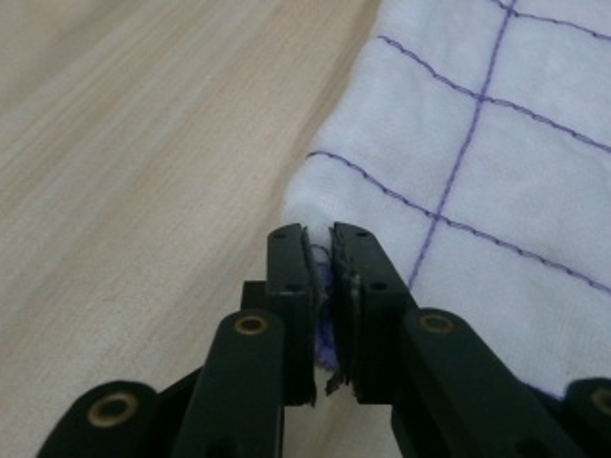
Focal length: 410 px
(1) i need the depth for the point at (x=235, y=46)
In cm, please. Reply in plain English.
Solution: 13.4 cm, roughly.
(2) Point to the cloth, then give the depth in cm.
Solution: (x=527, y=163), 11.5 cm
